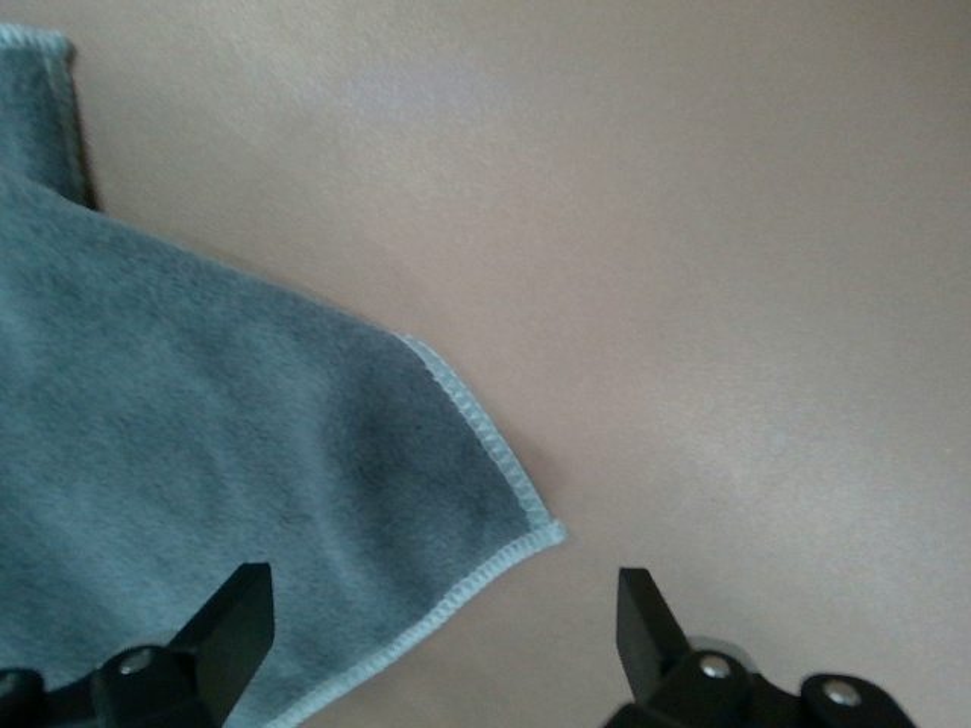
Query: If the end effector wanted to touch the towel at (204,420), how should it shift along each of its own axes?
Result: 74 mm left, then 42 mm up, then 15 mm forward
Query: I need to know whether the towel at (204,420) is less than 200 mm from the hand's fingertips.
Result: yep
